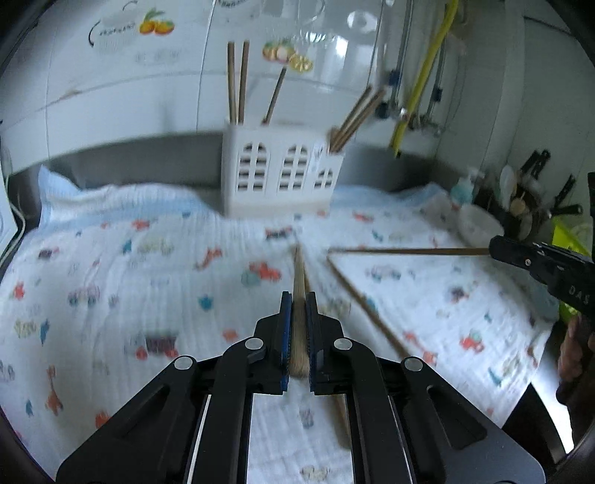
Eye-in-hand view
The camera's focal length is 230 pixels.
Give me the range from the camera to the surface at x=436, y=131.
43.1 centimeters
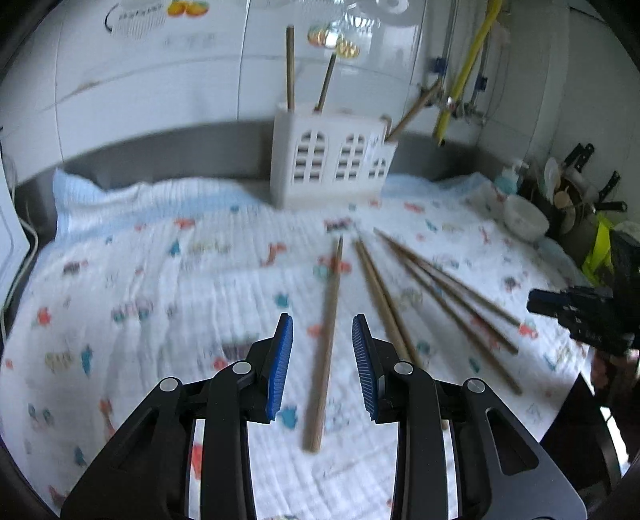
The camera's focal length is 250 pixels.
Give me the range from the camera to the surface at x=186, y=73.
24.1 centimeters
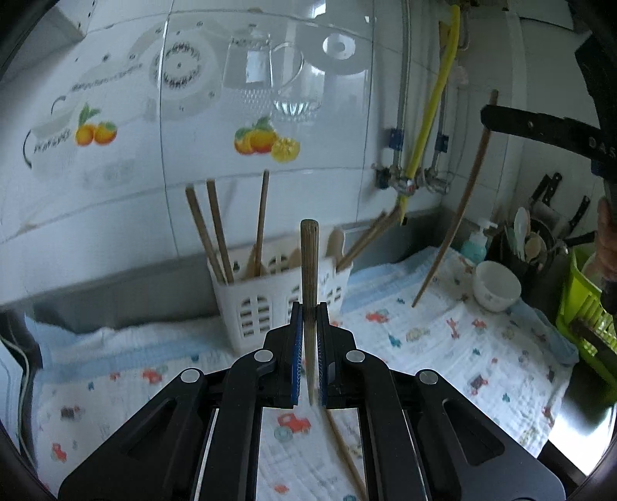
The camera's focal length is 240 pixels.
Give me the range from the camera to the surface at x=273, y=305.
27.7 centimeters
